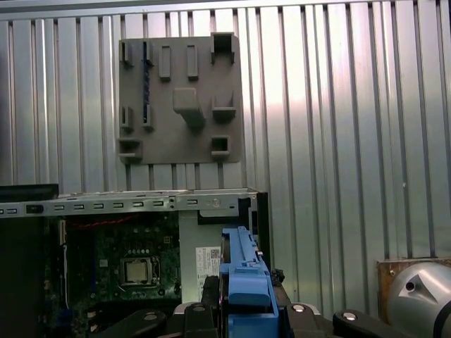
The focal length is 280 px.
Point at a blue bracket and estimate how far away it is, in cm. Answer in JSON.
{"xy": [251, 290], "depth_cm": 11.3}
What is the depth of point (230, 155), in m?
0.470
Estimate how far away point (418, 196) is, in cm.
47.3
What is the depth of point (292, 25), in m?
0.480
